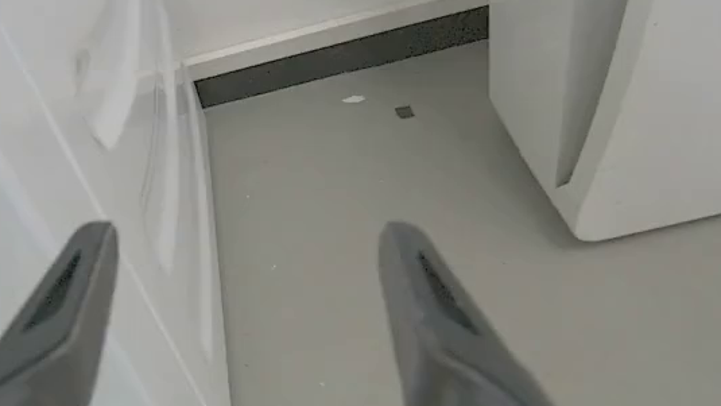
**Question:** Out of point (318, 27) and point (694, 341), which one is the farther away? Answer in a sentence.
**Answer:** Looking at point (318, 27) and point (694, 341), the one further back is point (318, 27).

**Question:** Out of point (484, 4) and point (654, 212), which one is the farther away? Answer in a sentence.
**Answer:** Looking at point (484, 4) and point (654, 212), the one further back is point (484, 4).

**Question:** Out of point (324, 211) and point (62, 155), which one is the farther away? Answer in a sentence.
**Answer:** Looking at point (324, 211) and point (62, 155), the one further back is point (324, 211).

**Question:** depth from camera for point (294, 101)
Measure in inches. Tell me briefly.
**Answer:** The picture puts point (294, 101) at a depth of 31.1in.

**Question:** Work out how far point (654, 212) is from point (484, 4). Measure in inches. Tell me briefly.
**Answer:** The distance from point (654, 212) to point (484, 4) is 13.0in.

